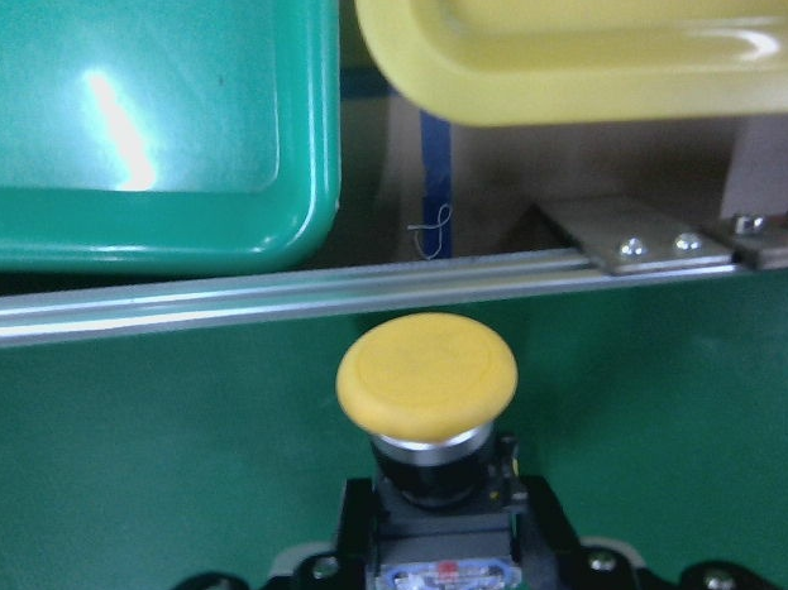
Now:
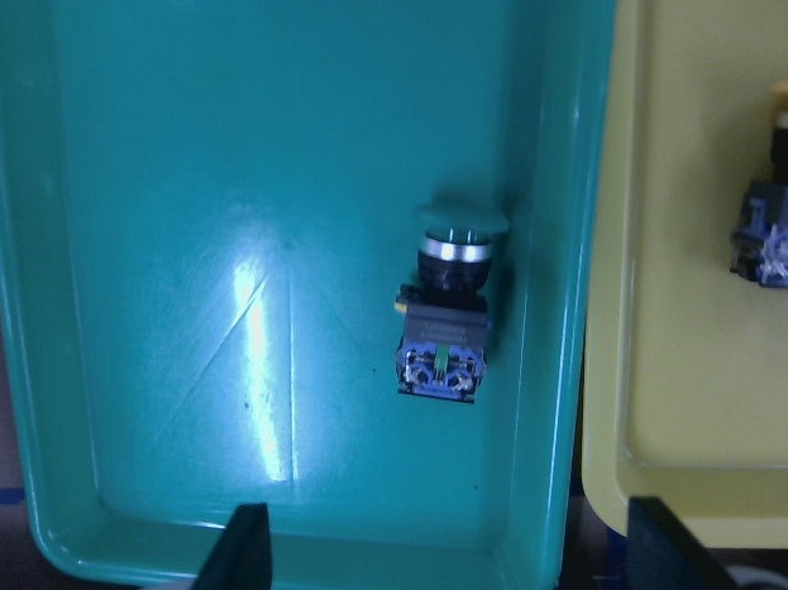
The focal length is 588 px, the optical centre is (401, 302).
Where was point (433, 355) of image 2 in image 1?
out of view
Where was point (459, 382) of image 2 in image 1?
out of view
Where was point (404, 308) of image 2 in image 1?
out of view
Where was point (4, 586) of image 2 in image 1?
out of view
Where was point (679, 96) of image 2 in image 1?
out of view
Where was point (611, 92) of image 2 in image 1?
out of view
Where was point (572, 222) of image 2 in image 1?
out of view
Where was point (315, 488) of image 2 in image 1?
out of view
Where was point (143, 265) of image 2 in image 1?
out of view
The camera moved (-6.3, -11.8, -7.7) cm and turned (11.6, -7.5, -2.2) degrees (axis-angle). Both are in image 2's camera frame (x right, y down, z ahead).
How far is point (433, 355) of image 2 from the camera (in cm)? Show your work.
In image 1: out of view, so can't triangulate
Depth: about 23.1 cm
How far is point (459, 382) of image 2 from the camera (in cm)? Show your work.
In image 1: out of view, so can't triangulate
Depth: about 23.3 cm
